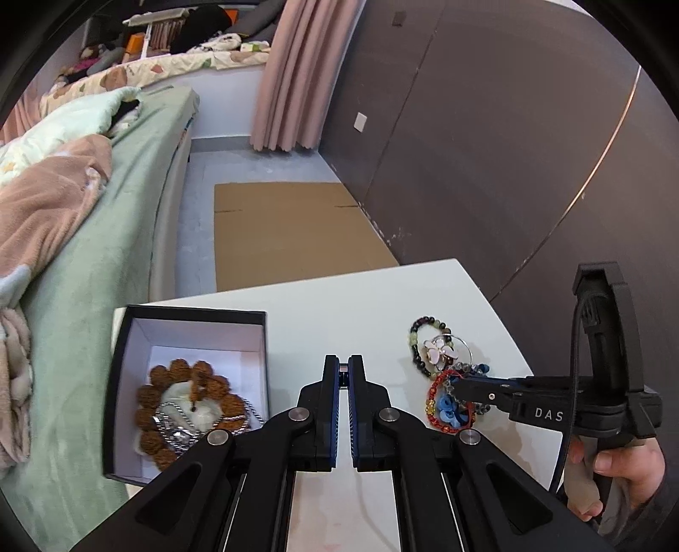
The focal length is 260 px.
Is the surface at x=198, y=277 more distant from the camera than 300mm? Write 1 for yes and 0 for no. 1
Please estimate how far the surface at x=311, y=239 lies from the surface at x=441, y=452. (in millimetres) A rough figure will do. 973mm
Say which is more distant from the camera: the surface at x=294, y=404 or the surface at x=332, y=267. the surface at x=332, y=267
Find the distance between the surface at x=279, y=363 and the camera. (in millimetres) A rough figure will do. 208mm
